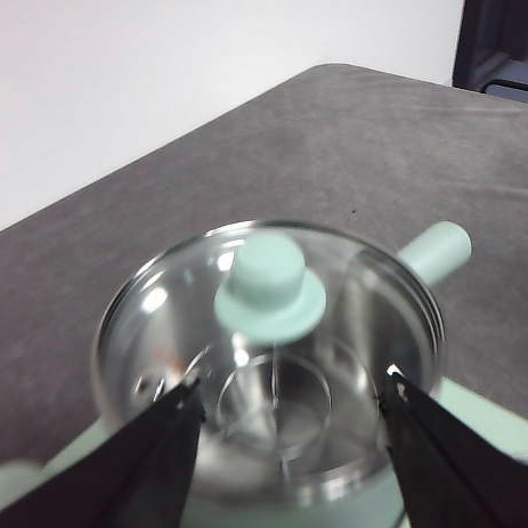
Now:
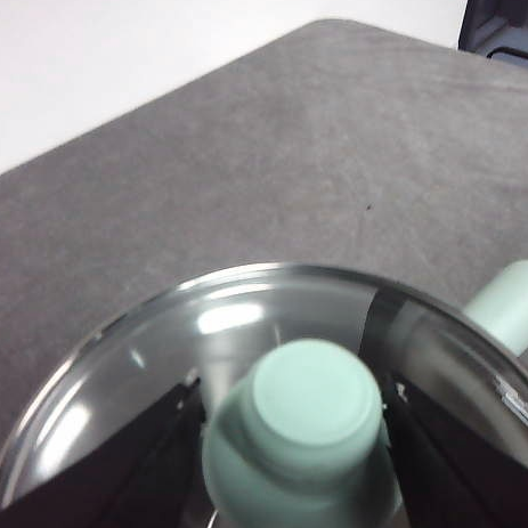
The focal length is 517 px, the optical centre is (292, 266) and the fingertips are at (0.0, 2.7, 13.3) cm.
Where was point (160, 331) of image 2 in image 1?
[199, 262]
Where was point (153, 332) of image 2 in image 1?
[195, 262]
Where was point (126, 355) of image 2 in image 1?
[180, 272]
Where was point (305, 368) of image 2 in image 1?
[269, 252]
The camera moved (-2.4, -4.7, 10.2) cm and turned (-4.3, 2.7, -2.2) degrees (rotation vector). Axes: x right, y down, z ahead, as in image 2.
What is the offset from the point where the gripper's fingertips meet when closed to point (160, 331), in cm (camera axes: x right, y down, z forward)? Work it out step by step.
In image 1: (199, 262)
Lens distortion: small
Without the rotation = (199, 262) rotated by (4.3, -2.7, 2.2) degrees = (174, 219)
Disparity in y = 219 - 331 = -112 px
Pixels from centre = 219 - 266 = -47 px
Depth = (focal length * move down - pixels from centre * move ahead) / disparity = (517 * (-4.7) - (-47) * 10.2) / (-112) = (-2429.9 - (-479.4)) / (-112) = -1950.5 / (-112) = 17.4 cm
Right of the camera = (x - centre x) * depth / focal length = (160 - 292) * 17.4 / 517 = -4.4 cm
Down from the camera = (y - centre y) * depth / focal length = (331 - 266) * 17.4 / 517 = 2.2 cm
From the fingertips = (right, down, depth) - fingertips = (-4.4, 2.2, 17.4) - (0.0, 2.7, 13.3) = (-4.4, -0.5, 4.1) cm
Would closing now pinch that exact spot? no
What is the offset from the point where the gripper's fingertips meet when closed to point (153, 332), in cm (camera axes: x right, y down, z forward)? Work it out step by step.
In image 1: (195, 262)
Lens distortion: small
Without the rotation = (195, 262) rotated by (4.3, -2.7, 2.2) degrees = (170, 219)
Disparity in y = 219 - 332 = -113 px
Pixels from centre = 219 - 266 = -47 px
Depth = (focal length * move down - pixels from centre * move ahead) / disparity = (517 * (-4.7) - (-47) * 10.2) / (-113) = (-2429.9 - (-479.4)) / (-113) = -1950.5 / (-113) = 17.3 cm
Right of the camera = (x - centre x) * depth / focal length = (153 - 292) * 17.3 / 517 = -4.7 cm
Down from the camera = (y - centre y) * depth / focal length = (332 - 266) * 17.3 / 517 = 2.2 cm
From the fingertips = (right, down, depth) - fingertips = (-4.7, 2.2, 17.3) - (0.0, 2.7, 13.3) = (-4.7, -0.5, 4.0) cm
Would closing now pinch that exact spot? no
